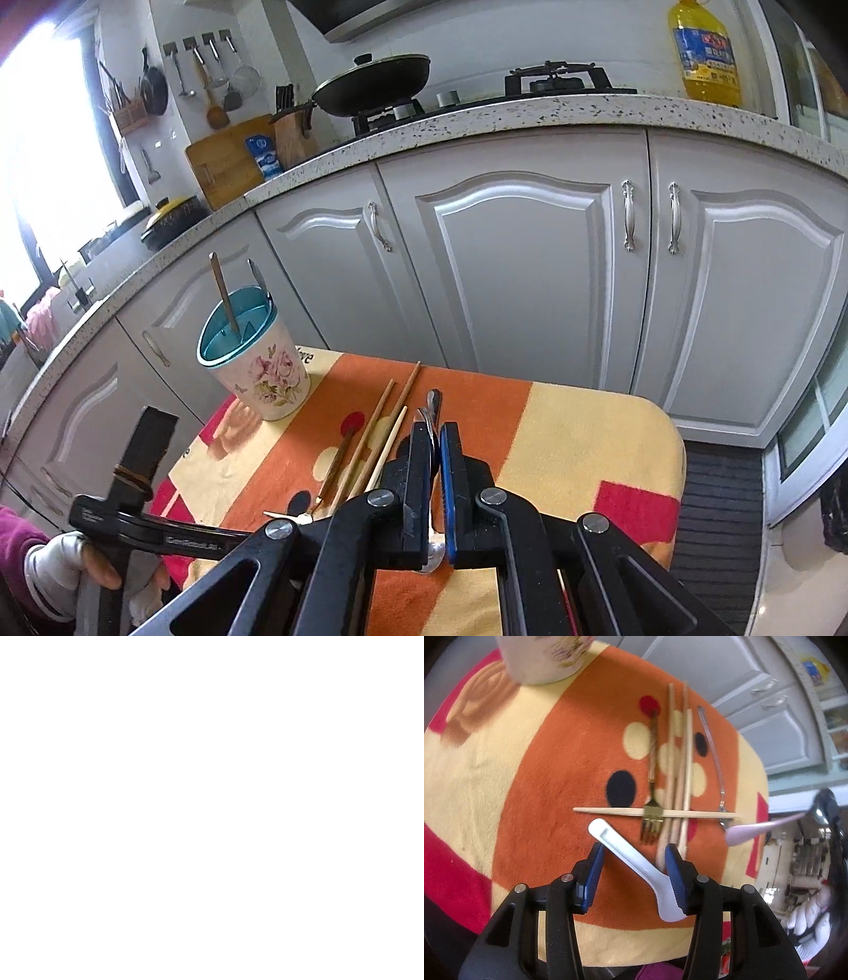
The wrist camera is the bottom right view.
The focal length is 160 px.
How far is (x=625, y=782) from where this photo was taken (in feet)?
0.461

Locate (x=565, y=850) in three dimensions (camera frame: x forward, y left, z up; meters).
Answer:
(0.116, 0.053, -0.032)

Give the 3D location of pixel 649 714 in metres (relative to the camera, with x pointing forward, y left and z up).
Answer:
(0.158, -0.017, 0.104)

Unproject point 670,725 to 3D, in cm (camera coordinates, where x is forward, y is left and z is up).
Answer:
(16.7, -4.1, 9.6)

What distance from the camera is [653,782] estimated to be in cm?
15.1

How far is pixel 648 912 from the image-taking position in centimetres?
14.0

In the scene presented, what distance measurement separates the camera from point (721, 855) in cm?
18.8

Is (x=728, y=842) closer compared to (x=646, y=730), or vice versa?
(x=728, y=842)

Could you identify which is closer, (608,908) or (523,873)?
(523,873)

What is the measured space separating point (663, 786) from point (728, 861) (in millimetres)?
147

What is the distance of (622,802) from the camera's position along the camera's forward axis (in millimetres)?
138

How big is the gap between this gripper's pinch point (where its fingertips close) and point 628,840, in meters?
0.011

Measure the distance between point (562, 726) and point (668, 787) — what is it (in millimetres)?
116

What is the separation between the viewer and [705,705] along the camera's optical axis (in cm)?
20.5

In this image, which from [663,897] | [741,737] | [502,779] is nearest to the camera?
[502,779]

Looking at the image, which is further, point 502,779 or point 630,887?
point 630,887

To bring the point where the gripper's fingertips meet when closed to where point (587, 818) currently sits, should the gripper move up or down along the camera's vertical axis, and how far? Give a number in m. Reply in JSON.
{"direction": "up", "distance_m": 0.027}

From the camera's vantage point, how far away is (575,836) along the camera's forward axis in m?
0.120

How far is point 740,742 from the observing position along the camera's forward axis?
0.238m

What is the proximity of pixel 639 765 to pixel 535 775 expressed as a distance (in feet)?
0.301

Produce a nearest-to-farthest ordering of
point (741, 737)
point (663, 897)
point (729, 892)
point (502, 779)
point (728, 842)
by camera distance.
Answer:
point (729, 892) < point (502, 779) < point (728, 842) < point (663, 897) < point (741, 737)

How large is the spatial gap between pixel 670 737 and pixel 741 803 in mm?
155

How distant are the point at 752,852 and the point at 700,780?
17.9cm

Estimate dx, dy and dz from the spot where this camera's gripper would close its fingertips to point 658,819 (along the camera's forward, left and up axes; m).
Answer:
(0.019, -0.023, 0.025)

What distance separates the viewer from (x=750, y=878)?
22.4cm

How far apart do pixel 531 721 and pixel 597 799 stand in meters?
0.096

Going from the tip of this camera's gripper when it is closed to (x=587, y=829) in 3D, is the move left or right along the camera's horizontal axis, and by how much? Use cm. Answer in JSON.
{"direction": "left", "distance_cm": 3.6}
